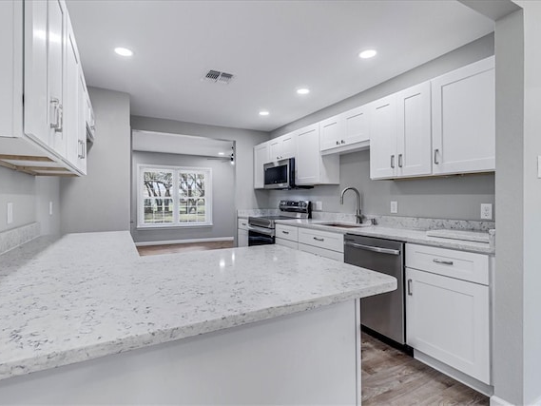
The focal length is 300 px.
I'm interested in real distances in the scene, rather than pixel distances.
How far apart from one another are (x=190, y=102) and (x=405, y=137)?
2.57m

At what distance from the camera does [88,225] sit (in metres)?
3.23

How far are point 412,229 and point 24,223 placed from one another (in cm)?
311

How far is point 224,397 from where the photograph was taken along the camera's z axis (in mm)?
825

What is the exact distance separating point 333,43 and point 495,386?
2.57 metres

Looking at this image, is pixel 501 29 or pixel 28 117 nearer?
pixel 28 117

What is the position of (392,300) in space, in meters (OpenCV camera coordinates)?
(0.96, 0.78, 2.39)

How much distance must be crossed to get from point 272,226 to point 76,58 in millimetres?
2864

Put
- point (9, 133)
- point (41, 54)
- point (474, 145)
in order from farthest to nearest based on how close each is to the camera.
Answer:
point (474, 145), point (41, 54), point (9, 133)

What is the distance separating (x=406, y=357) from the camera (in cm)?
231

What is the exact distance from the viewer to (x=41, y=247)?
172 centimetres

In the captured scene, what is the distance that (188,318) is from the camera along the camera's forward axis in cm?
69

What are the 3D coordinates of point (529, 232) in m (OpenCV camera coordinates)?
(1.38, 0.16, 1.63)

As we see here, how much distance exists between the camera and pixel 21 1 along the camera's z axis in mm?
766

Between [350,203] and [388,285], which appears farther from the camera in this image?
[350,203]

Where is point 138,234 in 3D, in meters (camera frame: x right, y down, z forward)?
(-3.34, 0.79, 7.38)

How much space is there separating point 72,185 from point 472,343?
3783 millimetres

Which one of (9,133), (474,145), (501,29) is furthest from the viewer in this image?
(474,145)

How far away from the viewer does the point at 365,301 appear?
2.66 meters

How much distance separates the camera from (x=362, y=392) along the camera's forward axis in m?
1.90

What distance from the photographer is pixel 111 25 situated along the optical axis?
2131 mm

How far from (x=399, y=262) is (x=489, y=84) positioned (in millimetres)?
1374

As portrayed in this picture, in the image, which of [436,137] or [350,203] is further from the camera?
[350,203]
